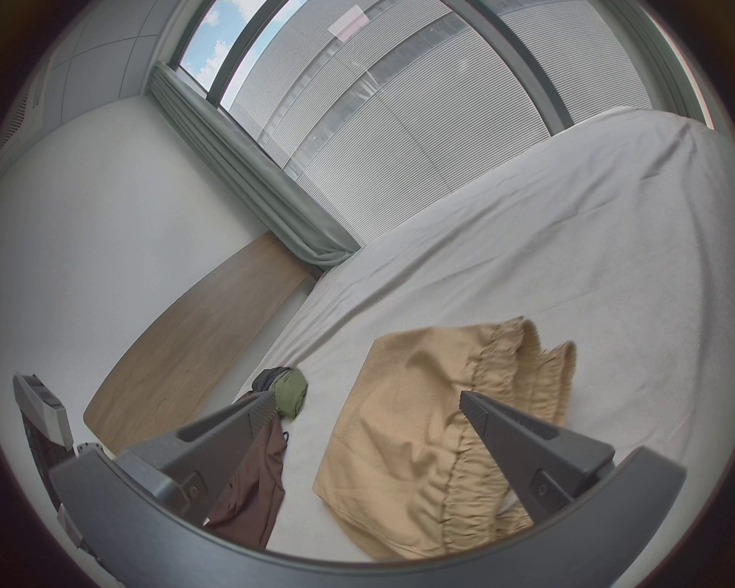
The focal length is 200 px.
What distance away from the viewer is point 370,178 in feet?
3.293

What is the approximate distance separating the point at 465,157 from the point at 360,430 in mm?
1121

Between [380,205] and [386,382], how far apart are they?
3.461 ft

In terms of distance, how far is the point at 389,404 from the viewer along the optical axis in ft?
0.624

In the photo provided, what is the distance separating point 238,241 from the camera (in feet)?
3.416

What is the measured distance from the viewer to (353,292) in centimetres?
65.0

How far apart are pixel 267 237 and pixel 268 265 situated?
8.19 inches

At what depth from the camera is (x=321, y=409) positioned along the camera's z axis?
318 mm

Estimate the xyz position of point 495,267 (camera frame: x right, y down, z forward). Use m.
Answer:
(0.203, -0.042, 0.279)

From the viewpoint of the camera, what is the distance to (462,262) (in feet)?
1.154

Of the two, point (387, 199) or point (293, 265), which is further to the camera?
point (293, 265)

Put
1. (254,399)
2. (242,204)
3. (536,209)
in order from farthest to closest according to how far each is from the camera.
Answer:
(242,204)
(536,209)
(254,399)

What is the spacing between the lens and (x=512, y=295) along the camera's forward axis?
0.725 feet

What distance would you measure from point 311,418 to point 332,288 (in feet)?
2.102

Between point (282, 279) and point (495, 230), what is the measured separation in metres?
1.095

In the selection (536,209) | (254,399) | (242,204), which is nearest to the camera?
(254,399)

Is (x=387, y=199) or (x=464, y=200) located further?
(x=387, y=199)

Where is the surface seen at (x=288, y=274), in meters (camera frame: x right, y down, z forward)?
(-0.481, -0.121, 1.172)

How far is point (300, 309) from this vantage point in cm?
101.6

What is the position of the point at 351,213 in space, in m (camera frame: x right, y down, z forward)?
(-0.093, -0.495, 1.172)

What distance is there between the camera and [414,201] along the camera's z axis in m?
1.004

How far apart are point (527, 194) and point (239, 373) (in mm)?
1225
